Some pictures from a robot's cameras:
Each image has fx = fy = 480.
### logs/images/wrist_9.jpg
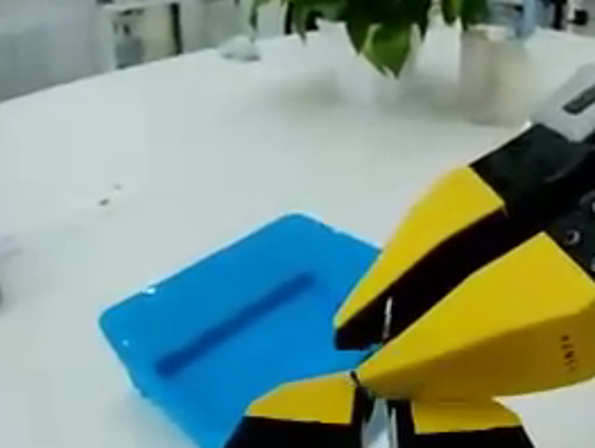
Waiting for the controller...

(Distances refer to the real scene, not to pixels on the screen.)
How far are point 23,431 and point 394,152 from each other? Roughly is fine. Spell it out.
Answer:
forty-nine centimetres
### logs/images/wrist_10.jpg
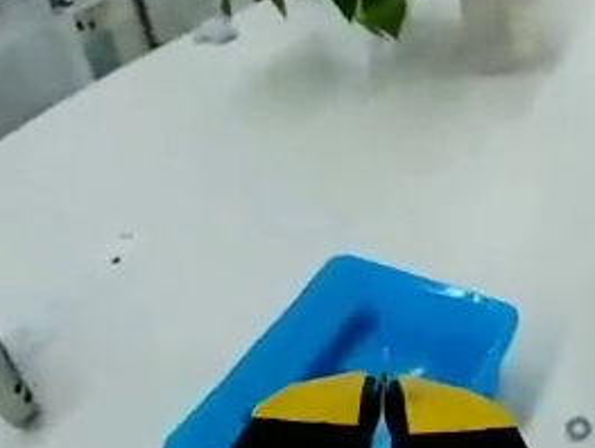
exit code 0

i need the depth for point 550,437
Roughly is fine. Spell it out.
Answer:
twenty-two centimetres
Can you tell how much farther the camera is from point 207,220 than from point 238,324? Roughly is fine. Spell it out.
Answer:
eleven centimetres
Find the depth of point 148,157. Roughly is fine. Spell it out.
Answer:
sixty centimetres
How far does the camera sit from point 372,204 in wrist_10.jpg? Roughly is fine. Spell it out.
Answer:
forty-two centimetres
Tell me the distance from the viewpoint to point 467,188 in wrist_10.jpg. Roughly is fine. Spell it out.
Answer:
forty centimetres
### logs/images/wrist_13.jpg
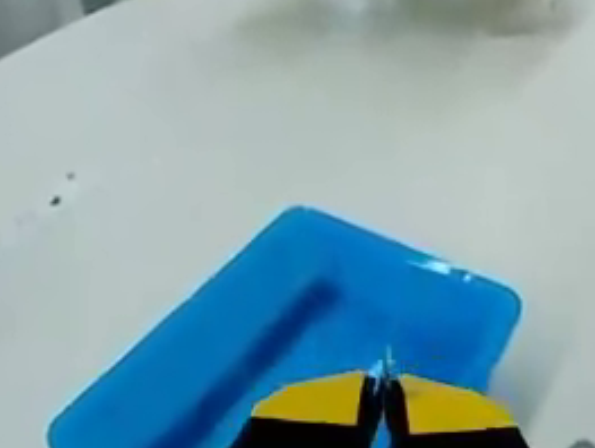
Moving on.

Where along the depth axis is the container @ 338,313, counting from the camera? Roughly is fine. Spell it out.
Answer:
twenty-five centimetres
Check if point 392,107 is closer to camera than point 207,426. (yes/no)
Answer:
no
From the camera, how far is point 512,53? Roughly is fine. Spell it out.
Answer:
forty-five centimetres
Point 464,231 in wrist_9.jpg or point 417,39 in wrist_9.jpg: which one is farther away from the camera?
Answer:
point 417,39 in wrist_9.jpg
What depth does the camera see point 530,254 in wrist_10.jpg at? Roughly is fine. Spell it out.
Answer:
thirty-three centimetres
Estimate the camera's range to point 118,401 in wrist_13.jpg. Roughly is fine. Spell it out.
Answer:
nineteen centimetres
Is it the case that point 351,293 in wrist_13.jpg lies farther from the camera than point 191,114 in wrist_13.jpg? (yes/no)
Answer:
no
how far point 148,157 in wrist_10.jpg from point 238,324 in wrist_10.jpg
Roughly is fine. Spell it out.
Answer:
thirty-three centimetres
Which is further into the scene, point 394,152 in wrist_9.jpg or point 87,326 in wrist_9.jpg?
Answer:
point 394,152 in wrist_9.jpg
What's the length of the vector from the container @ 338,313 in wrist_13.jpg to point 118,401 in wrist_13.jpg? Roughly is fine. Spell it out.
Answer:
twelve centimetres
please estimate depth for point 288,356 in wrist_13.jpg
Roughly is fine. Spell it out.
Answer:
twenty-four centimetres
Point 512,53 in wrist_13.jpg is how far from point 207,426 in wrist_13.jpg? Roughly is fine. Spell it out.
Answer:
forty-six centimetres
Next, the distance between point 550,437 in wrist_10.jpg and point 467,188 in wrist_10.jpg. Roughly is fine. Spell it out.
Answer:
twenty-four centimetres
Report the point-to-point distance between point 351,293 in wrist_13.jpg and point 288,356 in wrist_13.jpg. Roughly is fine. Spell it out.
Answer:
five centimetres
